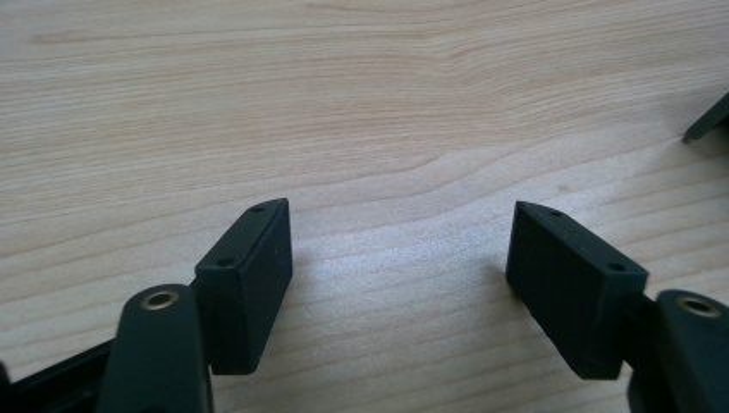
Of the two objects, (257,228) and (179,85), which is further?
(179,85)

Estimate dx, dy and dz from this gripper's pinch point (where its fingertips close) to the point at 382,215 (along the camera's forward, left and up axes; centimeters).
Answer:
(0.5, 0.4, 0.3)

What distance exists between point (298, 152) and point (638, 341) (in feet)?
0.344

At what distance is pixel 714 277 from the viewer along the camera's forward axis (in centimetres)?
10.7

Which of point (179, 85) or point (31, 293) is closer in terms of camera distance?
point (31, 293)

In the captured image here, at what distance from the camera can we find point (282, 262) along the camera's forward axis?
0.279 ft

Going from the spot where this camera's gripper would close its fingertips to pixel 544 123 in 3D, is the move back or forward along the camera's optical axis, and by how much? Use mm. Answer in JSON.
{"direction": "forward", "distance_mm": 24}

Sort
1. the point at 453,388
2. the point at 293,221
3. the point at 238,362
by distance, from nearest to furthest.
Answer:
the point at 238,362 → the point at 453,388 → the point at 293,221

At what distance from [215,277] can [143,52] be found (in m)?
0.136

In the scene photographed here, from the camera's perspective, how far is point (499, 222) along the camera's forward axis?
0.116 meters

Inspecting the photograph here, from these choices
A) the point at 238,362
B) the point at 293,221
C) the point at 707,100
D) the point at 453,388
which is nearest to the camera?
the point at 238,362

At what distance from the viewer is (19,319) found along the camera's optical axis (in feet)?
0.333

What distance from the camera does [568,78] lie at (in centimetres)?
14.7

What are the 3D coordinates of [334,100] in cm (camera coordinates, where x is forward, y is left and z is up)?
(14.1, 1.1, 4.0)

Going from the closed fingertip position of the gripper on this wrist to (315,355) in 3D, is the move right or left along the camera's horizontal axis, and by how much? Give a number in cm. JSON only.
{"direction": "left", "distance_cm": 2.3}

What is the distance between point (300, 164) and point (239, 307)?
70mm

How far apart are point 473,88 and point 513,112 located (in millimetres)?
18

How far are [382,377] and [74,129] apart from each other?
0.137m

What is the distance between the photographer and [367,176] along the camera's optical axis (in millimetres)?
125

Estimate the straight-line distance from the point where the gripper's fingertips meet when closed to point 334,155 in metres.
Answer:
0.035

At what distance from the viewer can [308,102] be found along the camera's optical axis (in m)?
0.141

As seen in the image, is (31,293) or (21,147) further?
(21,147)

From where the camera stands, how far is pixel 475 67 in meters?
0.150

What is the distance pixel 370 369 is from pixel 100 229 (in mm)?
92

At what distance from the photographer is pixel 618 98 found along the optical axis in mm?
142

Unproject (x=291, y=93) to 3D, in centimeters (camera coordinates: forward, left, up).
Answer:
(14.3, 2.7, 4.3)

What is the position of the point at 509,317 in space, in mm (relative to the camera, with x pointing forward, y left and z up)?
(102, -40, -31)
